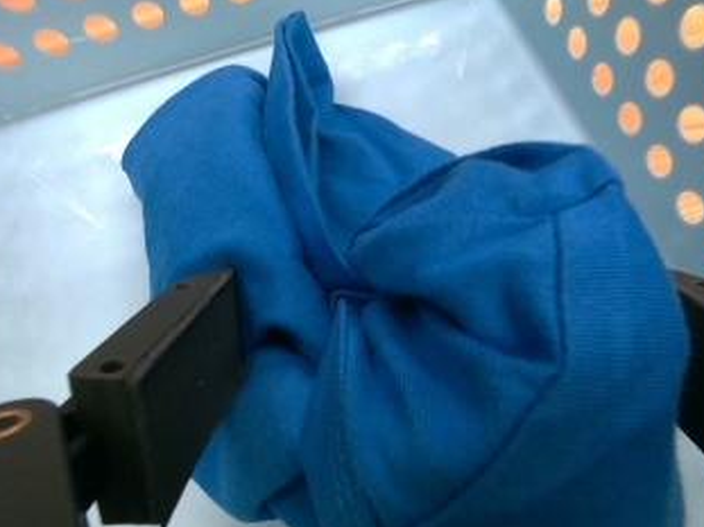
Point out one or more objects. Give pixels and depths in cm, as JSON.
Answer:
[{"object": "bunched blue cloth", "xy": [438, 322], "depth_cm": 6.3}]

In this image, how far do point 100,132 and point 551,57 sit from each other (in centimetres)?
15.1

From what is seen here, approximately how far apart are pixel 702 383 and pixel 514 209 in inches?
1.64

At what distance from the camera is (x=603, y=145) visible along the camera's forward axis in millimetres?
145

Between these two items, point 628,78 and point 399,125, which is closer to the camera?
point 628,78

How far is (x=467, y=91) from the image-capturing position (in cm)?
16.5

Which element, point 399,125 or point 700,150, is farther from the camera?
point 399,125

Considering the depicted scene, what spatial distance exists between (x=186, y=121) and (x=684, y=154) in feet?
0.407

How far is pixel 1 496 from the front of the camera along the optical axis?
0.159 ft

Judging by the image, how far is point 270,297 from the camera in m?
0.091

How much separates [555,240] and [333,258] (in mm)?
45

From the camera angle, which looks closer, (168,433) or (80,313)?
(168,433)

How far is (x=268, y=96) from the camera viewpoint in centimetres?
12.2

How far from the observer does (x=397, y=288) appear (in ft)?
0.228

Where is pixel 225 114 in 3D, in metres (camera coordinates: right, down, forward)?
(-0.030, -0.036, 0.119)

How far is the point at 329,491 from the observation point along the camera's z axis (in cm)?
6.1

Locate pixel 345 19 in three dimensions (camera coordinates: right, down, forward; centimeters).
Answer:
(-0.2, -8.8, 17.8)

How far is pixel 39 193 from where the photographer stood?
162 millimetres
